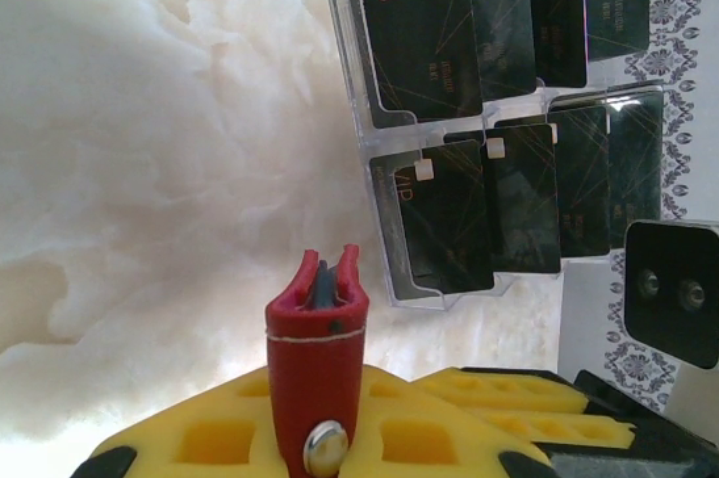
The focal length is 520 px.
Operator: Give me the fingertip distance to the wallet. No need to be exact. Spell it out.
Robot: Thirty-five millimetres.
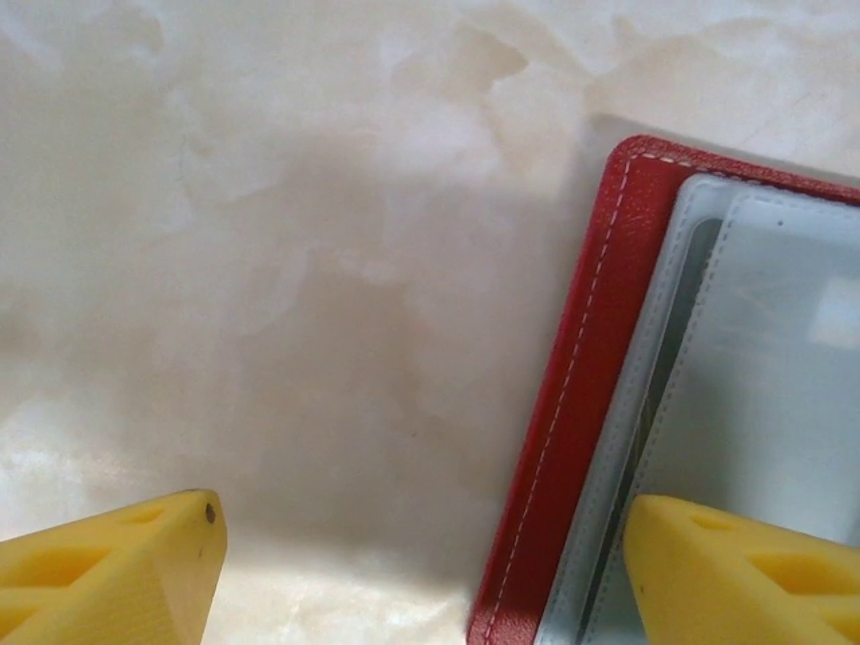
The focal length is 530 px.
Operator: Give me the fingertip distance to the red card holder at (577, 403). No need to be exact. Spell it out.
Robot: Thirty-four millimetres.
